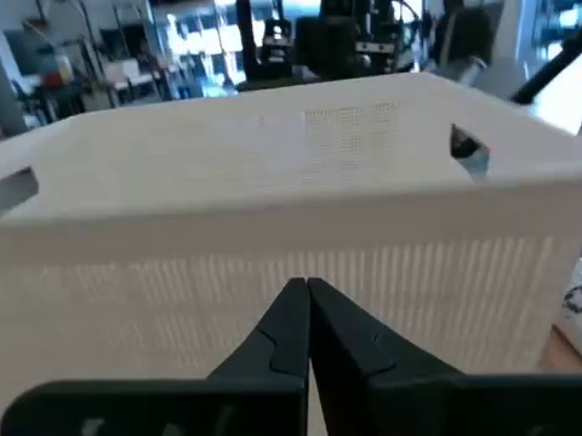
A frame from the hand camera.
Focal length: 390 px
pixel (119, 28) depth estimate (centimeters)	359.9
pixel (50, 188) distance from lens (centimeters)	34.6
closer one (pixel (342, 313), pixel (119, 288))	pixel (342, 313)
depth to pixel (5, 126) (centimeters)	335.3
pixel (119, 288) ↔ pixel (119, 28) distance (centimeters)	418.9
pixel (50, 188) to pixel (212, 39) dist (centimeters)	386.7
